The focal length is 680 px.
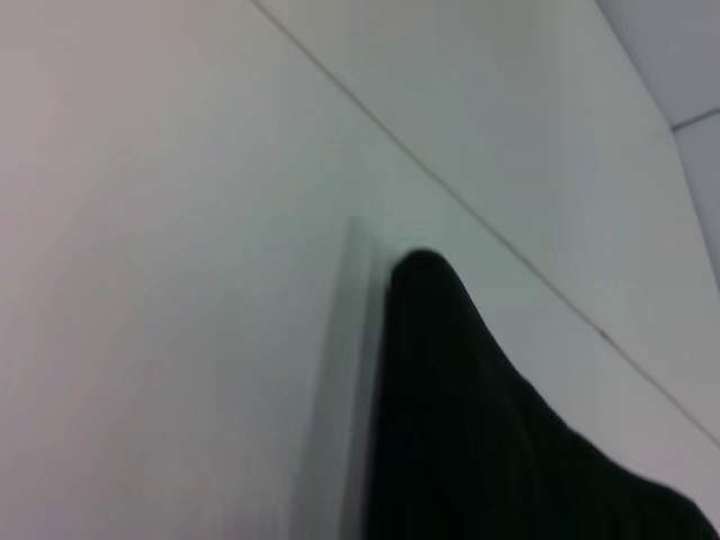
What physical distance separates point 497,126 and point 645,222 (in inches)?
11.44

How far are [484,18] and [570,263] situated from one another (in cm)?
17.8

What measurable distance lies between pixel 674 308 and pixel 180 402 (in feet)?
1.830

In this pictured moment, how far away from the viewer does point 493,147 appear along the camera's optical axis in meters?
0.407

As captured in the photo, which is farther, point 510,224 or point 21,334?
point 510,224

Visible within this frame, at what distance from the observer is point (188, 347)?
0.596 ft

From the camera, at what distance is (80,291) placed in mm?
162

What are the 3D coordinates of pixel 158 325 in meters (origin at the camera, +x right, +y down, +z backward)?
(-0.050, 0.013, -0.176)

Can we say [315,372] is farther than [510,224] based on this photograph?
No

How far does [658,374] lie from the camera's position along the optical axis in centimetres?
51.7

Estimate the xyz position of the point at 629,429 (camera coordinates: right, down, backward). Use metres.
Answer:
(0.171, 0.096, -0.427)

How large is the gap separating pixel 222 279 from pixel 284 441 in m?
0.050

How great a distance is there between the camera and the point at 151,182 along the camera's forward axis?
190mm

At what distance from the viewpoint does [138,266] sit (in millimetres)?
178

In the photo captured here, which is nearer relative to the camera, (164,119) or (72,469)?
(72,469)

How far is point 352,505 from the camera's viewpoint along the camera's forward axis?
211 mm

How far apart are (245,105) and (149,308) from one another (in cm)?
9.0

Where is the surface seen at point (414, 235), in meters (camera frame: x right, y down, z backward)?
(0.027, -0.016, -0.297)

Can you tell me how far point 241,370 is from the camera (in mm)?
193

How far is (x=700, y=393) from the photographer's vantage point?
1.954 feet

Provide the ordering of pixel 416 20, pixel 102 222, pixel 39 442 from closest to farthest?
pixel 39 442
pixel 102 222
pixel 416 20

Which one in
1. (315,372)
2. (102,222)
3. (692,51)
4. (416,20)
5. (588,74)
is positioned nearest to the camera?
(102,222)

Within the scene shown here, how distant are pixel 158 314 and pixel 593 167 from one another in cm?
47.4
